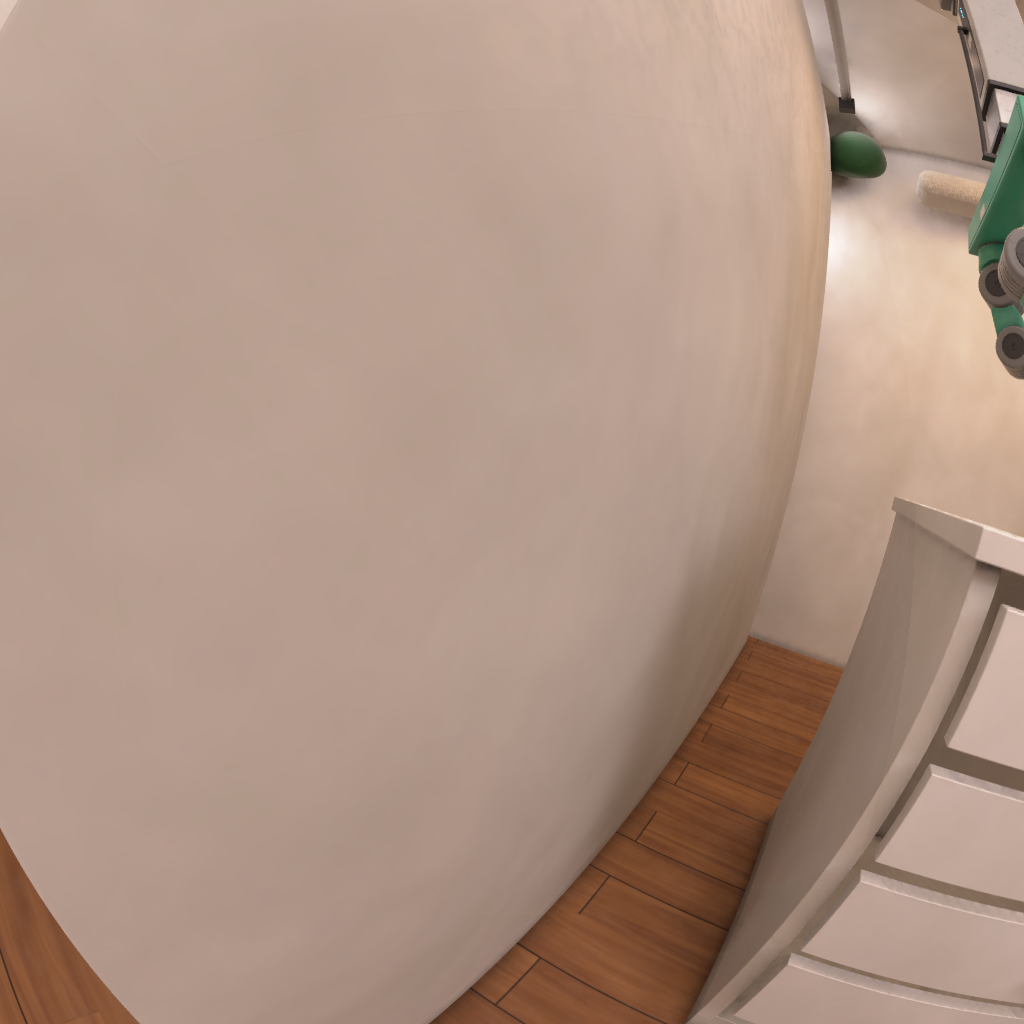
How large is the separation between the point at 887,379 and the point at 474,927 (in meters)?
2.465

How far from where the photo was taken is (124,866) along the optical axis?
13.4cm

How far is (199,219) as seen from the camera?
0.117 metres

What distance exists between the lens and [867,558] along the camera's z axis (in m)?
1.951

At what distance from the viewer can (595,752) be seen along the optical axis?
60.1 centimetres

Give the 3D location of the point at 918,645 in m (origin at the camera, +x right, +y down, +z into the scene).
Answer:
(0.467, 0.153, 0.447)

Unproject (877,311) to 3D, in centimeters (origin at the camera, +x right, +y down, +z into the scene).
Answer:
(167.9, -92.1, 181.8)

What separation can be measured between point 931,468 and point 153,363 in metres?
2.557

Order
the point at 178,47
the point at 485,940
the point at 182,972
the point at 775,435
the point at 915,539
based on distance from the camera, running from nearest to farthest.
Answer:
the point at 178,47
the point at 182,972
the point at 485,940
the point at 915,539
the point at 775,435

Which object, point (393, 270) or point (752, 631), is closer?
point (393, 270)

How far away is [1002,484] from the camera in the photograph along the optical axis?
1.534 metres

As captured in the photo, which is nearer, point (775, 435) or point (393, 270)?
point (393, 270)

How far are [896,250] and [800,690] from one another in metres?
2.048

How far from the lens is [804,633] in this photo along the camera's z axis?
2.139 meters

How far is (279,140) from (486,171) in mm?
107

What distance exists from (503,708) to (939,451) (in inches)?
93.47

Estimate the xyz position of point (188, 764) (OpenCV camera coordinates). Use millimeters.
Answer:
(-128, 100, 159)

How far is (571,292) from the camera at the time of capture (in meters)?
0.286

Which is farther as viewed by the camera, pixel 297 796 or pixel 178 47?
pixel 297 796

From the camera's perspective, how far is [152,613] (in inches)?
5.49

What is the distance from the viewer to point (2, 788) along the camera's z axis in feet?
0.303

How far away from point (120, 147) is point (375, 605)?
206 millimetres

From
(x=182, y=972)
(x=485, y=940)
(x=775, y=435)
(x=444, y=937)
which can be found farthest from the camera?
(x=775, y=435)
